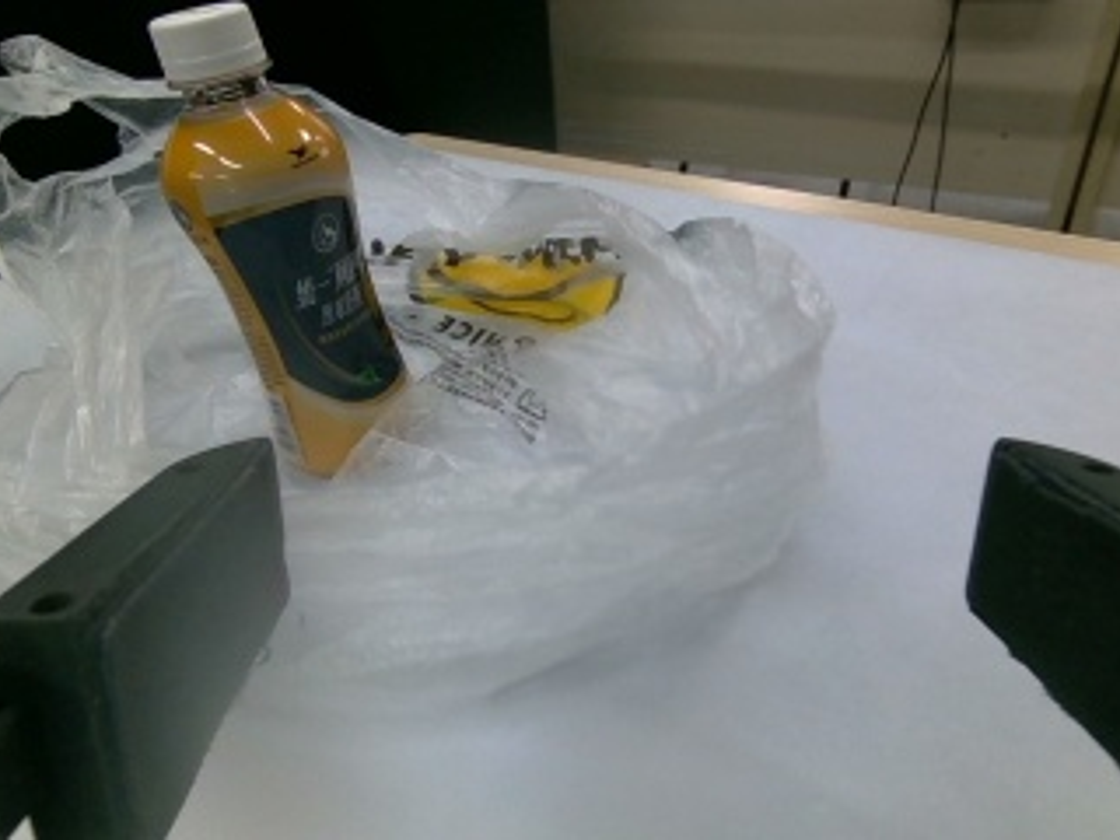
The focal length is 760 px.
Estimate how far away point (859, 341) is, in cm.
33.5
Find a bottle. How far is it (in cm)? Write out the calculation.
Position in the image: (253, 162)
Endpoints: (210, 261), (350, 197)
Size in the image = √((350 - 210)² + (261 - 197)²) = 154 px
Actual size ≈ 5.0 cm
Distance from the camera = focal length · actual size / size in the image = 760 · 5.0 / 154 = 24.7 cm
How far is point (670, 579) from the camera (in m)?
0.24
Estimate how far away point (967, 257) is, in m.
0.38
